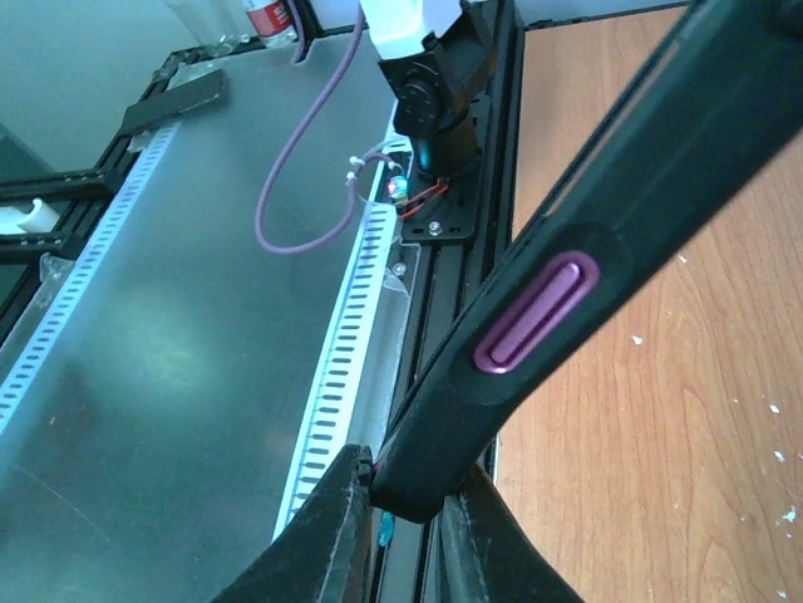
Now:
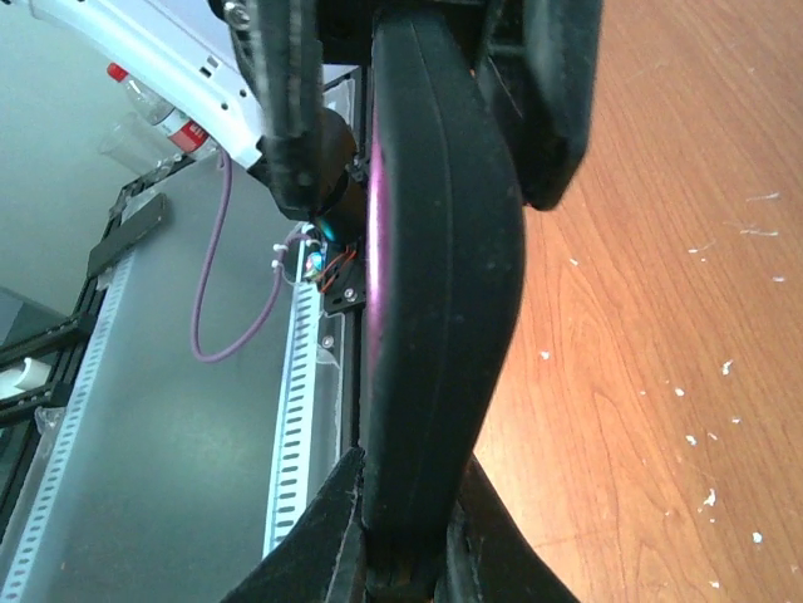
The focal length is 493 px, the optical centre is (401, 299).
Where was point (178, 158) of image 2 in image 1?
[246, 40]
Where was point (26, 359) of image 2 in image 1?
[36, 201]
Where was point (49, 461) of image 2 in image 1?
[47, 312]
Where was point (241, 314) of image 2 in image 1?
[299, 217]
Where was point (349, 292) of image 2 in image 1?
[434, 225]
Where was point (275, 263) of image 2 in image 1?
[351, 174]
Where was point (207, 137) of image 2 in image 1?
[289, 25]
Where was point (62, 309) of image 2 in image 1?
[54, 164]
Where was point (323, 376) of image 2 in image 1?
[388, 301]
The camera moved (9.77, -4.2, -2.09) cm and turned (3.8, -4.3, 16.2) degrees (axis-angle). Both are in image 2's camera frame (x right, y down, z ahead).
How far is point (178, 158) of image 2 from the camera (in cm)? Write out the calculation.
Same point in image 1: (246, 40)
Lens distortion: small
Corrected for the turn = (246, 40) rotated by (-3.8, 4.3, -16.2) degrees = (231, 131)
Shift in x = 231 - 178 = 53 px
Pixels from centre = 231 - 401 = -170 px
Depth = (focal length * move right - pixels from centre * move ahead) / shift = (493 * 9.77 - (-170) * (-2.09)) / 53 = (4816.61 - 355.3) / 53 = 4461.31 / 53 = 84.2 cm
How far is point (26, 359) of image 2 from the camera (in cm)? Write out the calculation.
Same point in image 1: (36, 201)
Lens distortion: small
Corrected for the turn = (36, 201) rotated by (-3.8, 4.3, -16.2) degrees = (84, 333)
Shift in x = 84 - 26 = 58 px
Pixels from centre = 84 - 401 = -317 px
Depth = (focal length * move right - pixels from centre * move ahead) / shift = (493 * 9.77 - (-317) * (-2.09)) / 58 = (4816.61 - 662.53) / 58 = 4154.08 / 58 = 71.6 cm
